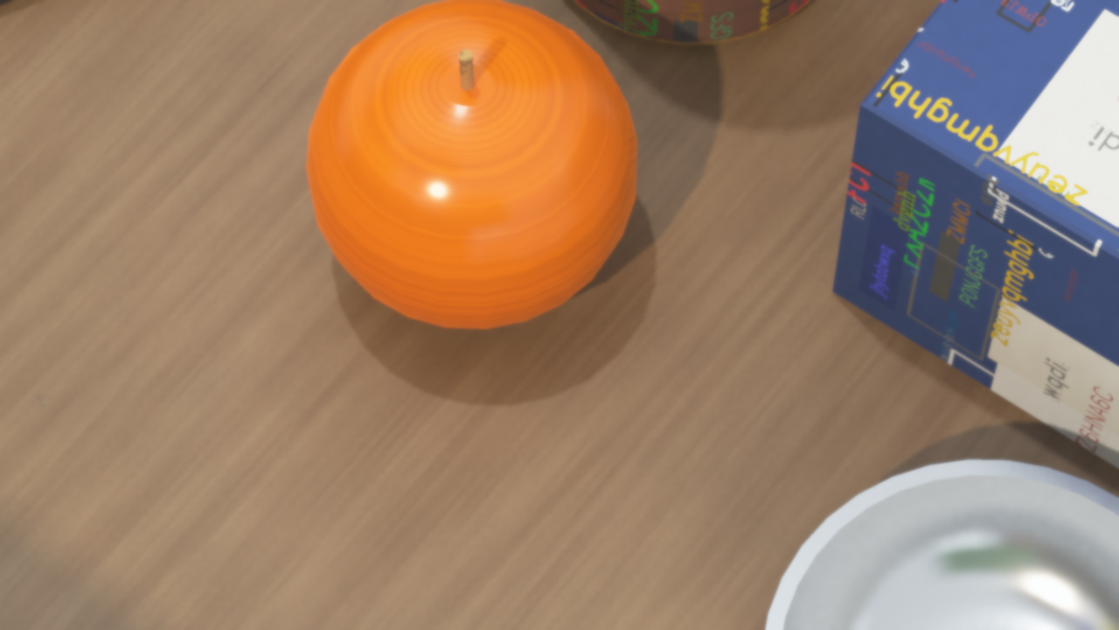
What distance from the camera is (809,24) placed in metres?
0.640

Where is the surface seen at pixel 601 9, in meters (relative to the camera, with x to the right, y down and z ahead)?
(0.008, -0.061, 0.632)

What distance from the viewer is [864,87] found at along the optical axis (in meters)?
0.633

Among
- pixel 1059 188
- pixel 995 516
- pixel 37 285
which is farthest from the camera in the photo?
pixel 37 285

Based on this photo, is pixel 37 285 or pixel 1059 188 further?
pixel 37 285

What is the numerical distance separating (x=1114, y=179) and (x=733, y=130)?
0.108m

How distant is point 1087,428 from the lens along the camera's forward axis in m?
0.589

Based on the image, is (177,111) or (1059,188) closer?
(1059,188)

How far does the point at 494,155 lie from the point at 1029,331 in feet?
0.337

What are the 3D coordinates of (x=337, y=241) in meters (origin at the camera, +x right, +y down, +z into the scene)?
(-0.041, -0.013, 0.581)

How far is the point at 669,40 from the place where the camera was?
0.633 m

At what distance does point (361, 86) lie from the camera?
57.4cm

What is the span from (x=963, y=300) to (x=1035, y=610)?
0.058 metres

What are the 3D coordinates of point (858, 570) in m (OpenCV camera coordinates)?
(0.054, 0.046, 0.572)

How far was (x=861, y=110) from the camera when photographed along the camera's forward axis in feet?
1.803

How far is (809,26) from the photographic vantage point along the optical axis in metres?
0.640

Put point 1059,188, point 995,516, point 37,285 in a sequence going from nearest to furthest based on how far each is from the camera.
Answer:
1. point 1059,188
2. point 995,516
3. point 37,285

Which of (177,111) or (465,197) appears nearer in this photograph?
(465,197)

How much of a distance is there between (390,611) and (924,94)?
0.451 ft

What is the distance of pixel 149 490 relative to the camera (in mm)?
594

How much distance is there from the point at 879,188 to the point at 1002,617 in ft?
0.269

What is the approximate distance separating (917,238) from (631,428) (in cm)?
6.8

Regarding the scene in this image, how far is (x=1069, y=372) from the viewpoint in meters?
0.576
